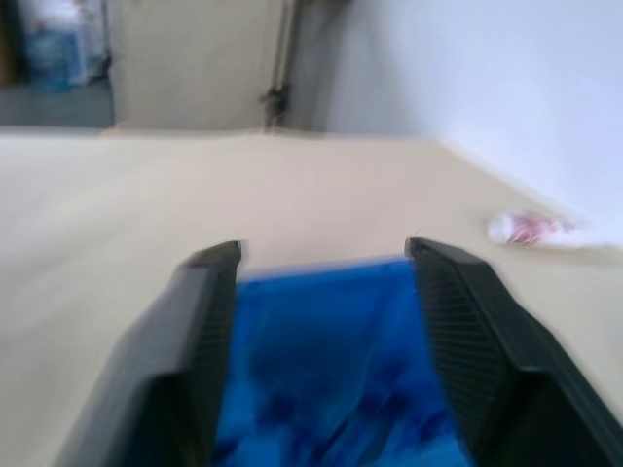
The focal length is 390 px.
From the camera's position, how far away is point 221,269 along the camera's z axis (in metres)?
0.077

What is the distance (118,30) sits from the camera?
97.5 centimetres

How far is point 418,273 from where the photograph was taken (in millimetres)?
95

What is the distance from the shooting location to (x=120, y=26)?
97.0cm

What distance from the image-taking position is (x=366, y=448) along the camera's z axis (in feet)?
0.687

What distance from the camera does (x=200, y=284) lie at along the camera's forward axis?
0.234 feet

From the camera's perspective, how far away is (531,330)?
0.061m

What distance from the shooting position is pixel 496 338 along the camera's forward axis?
6.1 centimetres

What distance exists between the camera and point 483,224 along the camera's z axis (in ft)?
1.815

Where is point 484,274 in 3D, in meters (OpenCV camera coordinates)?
(0.033, 0.008, 0.071)

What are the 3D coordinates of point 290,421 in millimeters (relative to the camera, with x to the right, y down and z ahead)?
(-9, 105, 213)

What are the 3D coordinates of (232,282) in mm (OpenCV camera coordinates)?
(-17, 11, 86)
